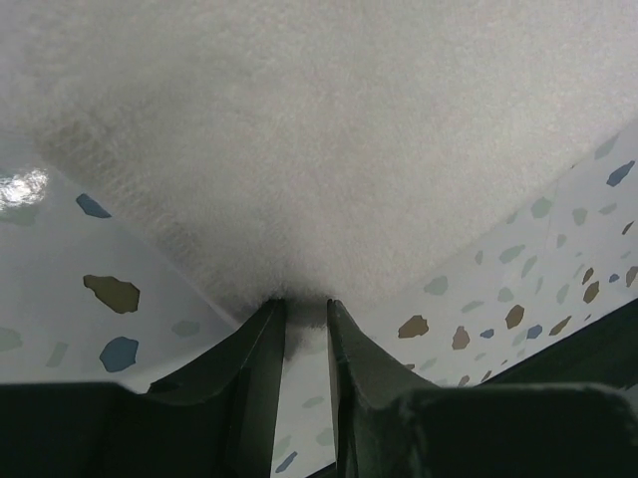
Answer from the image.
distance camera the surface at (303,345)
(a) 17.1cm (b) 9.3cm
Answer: a
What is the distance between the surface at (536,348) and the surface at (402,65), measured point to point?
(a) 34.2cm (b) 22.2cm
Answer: b
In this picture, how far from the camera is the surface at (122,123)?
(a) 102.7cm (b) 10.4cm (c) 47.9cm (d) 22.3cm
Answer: b
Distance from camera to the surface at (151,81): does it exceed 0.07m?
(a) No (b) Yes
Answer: b
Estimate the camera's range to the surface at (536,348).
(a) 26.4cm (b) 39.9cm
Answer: a
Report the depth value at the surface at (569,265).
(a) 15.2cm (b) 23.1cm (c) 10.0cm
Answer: b
